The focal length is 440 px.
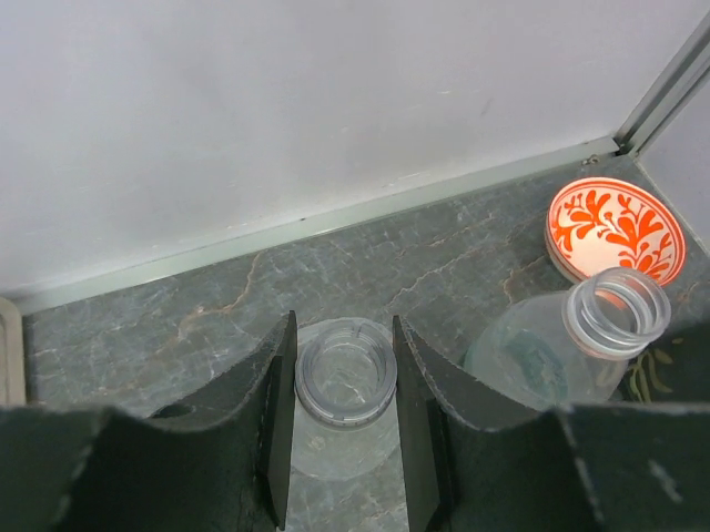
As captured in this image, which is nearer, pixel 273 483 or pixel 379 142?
pixel 273 483

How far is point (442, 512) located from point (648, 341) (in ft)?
0.410

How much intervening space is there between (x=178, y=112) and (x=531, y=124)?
34.3 cm

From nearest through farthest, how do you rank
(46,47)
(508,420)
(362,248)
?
(508,420) → (46,47) → (362,248)

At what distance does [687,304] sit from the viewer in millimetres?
401

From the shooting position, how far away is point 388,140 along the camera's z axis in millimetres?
397

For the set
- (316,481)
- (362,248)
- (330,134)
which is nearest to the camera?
(316,481)

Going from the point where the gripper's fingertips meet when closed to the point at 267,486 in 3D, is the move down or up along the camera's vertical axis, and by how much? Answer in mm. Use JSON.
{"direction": "down", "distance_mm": 23}

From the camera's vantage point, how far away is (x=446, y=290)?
1.326 feet

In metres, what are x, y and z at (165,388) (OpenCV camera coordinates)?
(-0.156, 0.102, 0.361)

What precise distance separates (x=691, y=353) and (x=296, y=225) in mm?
367

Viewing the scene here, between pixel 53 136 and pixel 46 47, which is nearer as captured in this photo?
pixel 46 47

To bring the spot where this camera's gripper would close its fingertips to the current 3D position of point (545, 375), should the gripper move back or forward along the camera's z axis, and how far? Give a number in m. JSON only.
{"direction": "forward", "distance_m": 0.042}

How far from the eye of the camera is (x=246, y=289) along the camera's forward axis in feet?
1.321

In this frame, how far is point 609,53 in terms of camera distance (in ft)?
1.285

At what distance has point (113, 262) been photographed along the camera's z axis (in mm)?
409

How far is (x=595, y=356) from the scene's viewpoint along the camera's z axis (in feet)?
0.548

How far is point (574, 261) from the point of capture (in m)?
0.406

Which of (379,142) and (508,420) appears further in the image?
(379,142)

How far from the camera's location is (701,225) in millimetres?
460

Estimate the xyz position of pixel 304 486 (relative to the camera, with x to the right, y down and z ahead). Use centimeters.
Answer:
(-3.7, 16.7, 32.9)

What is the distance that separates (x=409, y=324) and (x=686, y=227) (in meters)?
0.333

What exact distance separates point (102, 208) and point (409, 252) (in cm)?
27.2

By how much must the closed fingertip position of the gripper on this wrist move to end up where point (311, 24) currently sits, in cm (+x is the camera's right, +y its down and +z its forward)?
(-2.5, -17.7, 12.9)

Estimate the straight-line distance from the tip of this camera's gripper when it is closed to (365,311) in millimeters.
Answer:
246

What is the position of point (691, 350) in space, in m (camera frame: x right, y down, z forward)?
(0.285, 0.071, 0.360)

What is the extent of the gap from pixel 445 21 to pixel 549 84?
0.152m
